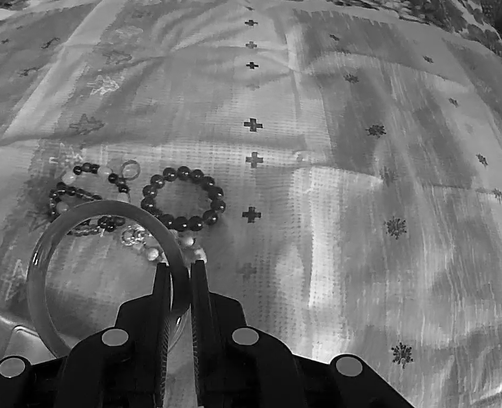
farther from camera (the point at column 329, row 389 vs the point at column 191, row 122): point at column 191, row 122
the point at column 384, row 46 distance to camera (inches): 19
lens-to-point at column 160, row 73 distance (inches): 15
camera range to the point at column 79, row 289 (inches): 9
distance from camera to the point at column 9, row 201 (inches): 10
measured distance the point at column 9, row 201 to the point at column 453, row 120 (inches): 22
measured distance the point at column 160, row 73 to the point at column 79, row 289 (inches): 11
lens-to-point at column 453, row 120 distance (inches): 16
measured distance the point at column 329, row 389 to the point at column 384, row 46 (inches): 22
